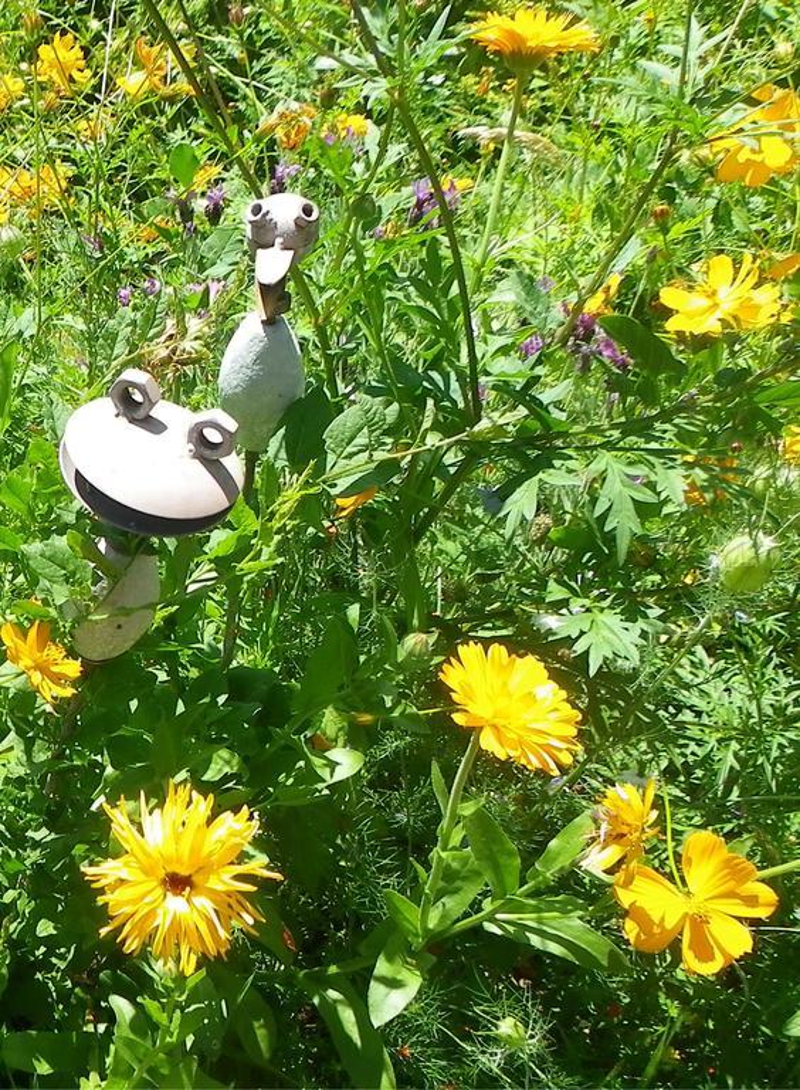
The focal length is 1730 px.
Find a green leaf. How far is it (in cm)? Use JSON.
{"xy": [563, 941], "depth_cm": 71.8}
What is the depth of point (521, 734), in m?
0.66
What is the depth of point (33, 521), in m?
0.72
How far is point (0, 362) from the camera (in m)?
0.73
